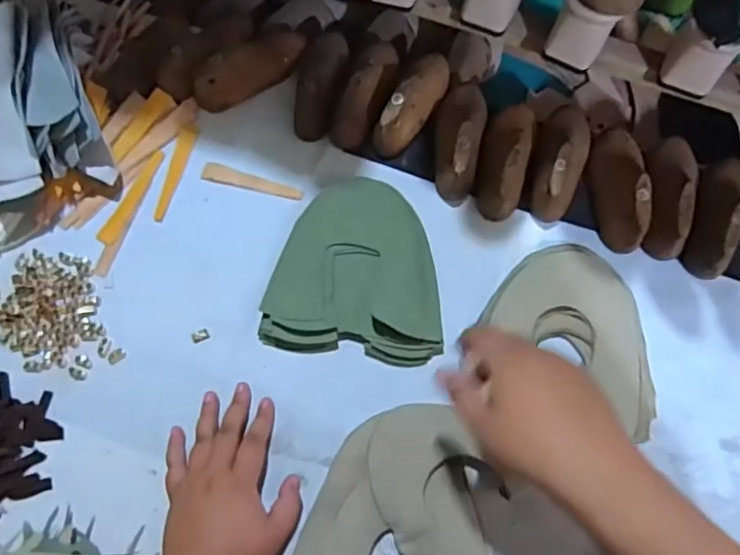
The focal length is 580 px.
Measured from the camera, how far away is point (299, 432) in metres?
0.538

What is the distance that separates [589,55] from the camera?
20.47 inches

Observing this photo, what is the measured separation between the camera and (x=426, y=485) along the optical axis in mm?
503

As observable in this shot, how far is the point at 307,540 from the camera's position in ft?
1.610

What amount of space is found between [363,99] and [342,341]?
0.253m

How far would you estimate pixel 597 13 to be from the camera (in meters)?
0.481

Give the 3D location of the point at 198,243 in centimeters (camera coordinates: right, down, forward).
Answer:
(-17.8, -3.5, 59.4)

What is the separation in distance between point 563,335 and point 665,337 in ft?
0.329

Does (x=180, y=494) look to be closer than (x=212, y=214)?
Yes

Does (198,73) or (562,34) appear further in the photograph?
(198,73)

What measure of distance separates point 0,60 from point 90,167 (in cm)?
12.0

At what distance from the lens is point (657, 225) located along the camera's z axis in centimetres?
56.8

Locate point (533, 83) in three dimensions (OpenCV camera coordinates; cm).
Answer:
(22.9, -27.4, 82.7)

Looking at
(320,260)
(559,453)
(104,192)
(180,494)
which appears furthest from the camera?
(104,192)

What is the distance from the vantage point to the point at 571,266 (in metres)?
0.569

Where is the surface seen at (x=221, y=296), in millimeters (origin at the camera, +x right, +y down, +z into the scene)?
(-148, 20, 570)

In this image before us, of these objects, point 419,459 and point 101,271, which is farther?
point 101,271

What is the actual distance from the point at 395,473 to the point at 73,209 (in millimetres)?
431

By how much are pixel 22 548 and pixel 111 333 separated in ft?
0.647

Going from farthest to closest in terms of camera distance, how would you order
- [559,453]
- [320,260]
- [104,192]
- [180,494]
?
[104,192], [320,260], [180,494], [559,453]

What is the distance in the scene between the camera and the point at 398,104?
23.28 inches

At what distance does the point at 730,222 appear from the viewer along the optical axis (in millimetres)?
545

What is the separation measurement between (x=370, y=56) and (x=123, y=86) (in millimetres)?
272
